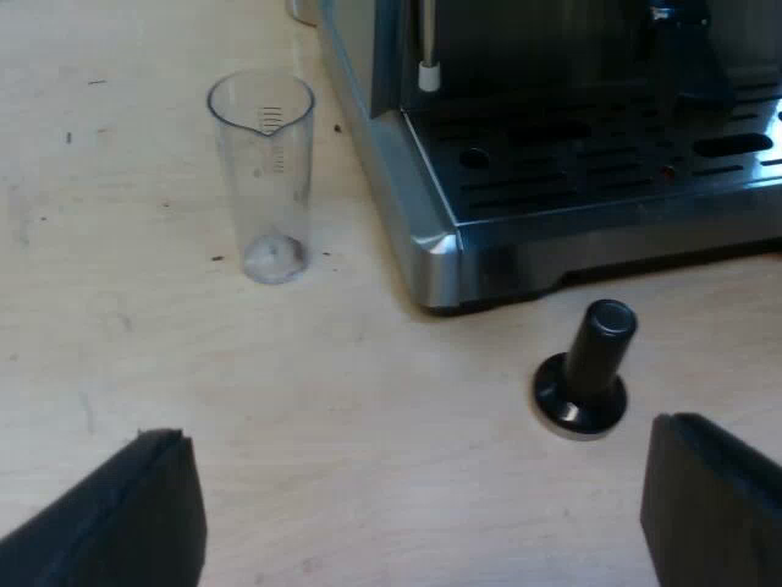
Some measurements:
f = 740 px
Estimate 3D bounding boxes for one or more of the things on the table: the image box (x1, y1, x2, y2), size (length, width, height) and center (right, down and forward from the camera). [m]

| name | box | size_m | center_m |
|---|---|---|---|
| black coffee tamper | [534, 300, 638, 437] | [0.047, 0.035, 0.069] | [0.099, 0.038, 0.367] |

